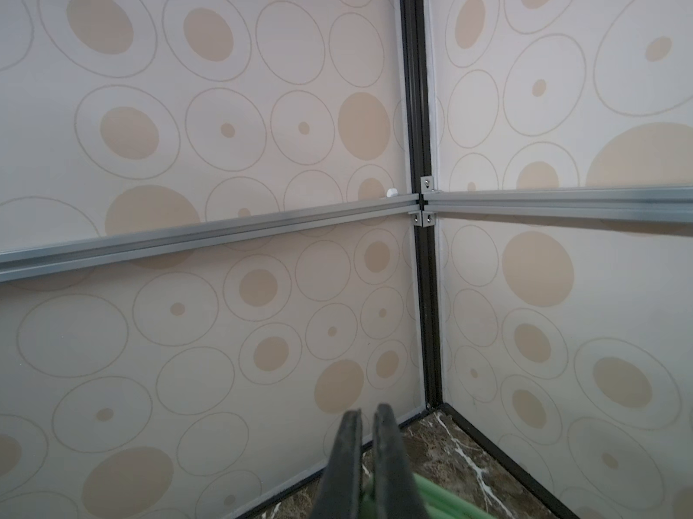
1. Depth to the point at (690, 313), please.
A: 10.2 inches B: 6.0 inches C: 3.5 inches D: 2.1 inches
A
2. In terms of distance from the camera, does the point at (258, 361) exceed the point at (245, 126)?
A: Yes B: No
A
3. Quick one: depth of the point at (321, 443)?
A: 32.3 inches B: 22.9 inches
B
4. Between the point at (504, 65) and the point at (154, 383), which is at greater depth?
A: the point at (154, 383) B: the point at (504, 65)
A
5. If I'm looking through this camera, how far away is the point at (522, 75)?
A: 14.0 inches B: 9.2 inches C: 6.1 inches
A
